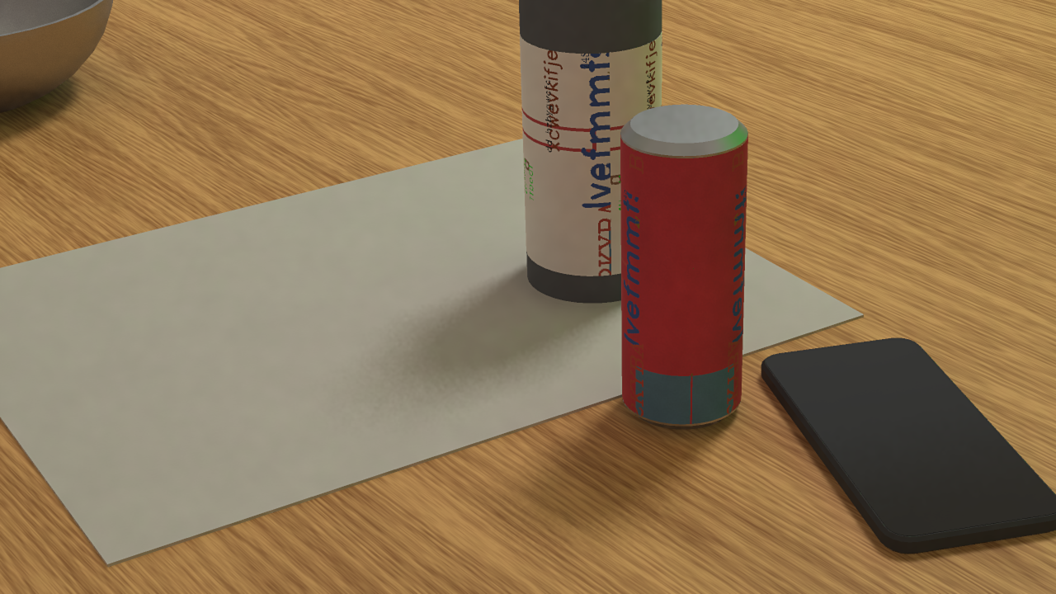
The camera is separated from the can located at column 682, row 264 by 77.6 centimeters.
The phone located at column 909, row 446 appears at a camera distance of 78.5 centimeters.
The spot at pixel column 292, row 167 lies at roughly 110.5 centimeters from the camera.
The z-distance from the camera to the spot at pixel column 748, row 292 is 93.6 centimeters.
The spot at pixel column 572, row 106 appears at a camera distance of 88.5 centimeters.
